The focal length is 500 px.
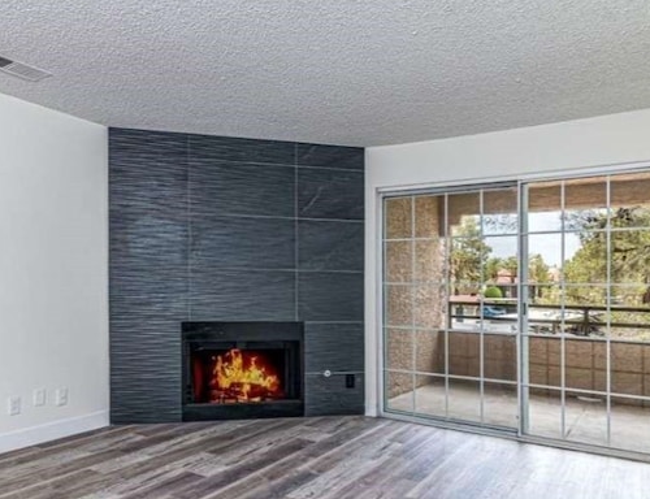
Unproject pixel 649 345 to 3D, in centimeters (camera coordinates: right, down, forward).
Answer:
(234, 69, 359)

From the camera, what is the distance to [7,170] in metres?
3.52

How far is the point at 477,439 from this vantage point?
12.7ft

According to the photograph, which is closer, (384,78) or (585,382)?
(384,78)

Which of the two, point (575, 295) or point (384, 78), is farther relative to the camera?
point (575, 295)

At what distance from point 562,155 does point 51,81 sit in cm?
357

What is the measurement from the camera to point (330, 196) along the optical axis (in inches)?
180

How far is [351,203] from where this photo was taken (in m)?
4.62

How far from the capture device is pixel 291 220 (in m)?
4.47

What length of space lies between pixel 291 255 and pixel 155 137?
1.52 m

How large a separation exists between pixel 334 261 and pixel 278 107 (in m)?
1.58

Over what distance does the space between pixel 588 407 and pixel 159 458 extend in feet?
10.6

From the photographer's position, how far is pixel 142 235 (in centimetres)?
419

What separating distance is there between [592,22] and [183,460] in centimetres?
343

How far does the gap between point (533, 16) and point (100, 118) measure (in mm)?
3178

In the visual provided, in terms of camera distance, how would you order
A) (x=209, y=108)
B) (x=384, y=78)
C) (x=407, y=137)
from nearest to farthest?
(x=384, y=78) < (x=209, y=108) < (x=407, y=137)

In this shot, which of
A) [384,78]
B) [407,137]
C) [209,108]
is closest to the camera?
[384,78]

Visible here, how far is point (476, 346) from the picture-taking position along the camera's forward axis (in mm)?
4214

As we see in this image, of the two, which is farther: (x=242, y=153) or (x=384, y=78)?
(x=242, y=153)

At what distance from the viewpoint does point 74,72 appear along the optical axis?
296 cm

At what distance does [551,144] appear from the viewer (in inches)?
150

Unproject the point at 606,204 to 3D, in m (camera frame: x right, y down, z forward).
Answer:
(2.10, -0.33, 3.70)

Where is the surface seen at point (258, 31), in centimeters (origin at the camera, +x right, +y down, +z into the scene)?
(-32, -105, 240)
